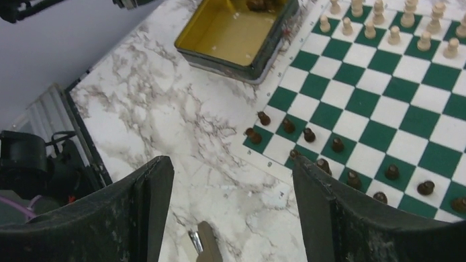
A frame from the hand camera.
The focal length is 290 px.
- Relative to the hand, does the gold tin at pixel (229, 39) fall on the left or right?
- Relative to my fingers, the gold tin at pixel (229, 39) is on my left.
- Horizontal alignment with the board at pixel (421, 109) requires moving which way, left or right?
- Relative to the end effector, the board at pixel (421, 109) falls on the right.
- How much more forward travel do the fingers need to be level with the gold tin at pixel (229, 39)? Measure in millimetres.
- The approach depth from the fingertips to the gold tin at pixel (229, 39) is about 394 millimetres.
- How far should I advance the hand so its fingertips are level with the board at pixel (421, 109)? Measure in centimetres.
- Along the tool axis, the board at pixel (421, 109) sits beyond the tool tip by 17 centimetres.
